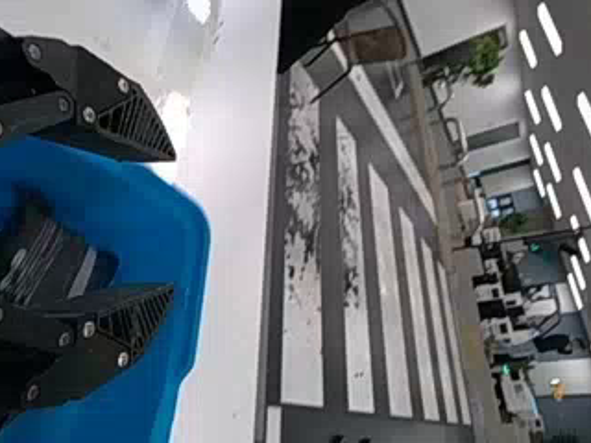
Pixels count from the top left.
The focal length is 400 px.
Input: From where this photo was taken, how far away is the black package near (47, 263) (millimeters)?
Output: That's 258 millimeters.
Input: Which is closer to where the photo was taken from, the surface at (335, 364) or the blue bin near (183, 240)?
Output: The blue bin near (183, 240) is nearer.
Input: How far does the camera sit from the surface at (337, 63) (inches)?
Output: That's 148 inches.
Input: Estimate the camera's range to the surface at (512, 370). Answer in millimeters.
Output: Depth: 6578 millimeters.
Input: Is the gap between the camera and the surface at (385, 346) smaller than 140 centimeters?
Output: Nope
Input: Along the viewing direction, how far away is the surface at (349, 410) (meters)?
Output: 2.28 meters.
